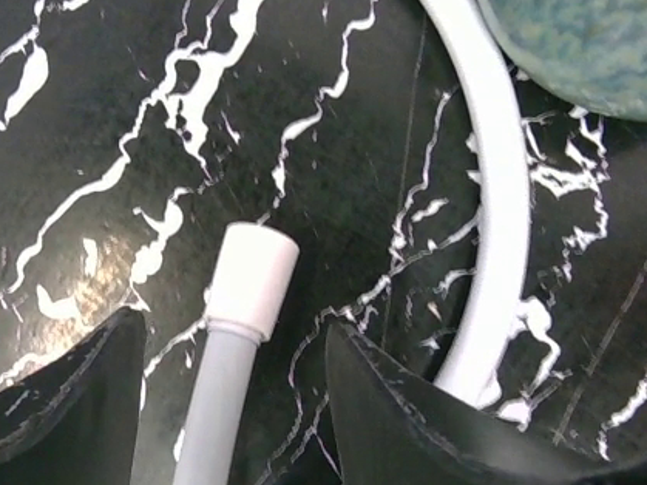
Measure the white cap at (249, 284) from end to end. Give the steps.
Physical span ≈ 2.8 cm
Edges: (238, 325), (266, 228)
Span in pixels = √((266 - 238)² + (325 - 228)²) = 101 px
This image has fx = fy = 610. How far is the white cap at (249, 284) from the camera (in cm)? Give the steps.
Depth = focal length × physical span / span in pixels = 610 × 2.8 / 101 = 16.9 cm
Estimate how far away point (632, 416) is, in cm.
18.7
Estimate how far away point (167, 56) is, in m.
0.204
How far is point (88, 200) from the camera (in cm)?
20.4
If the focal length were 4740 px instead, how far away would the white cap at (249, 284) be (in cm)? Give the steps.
Depth = focal length × physical span / span in pixels = 4740 × 2.8 / 101 = 131.4 cm
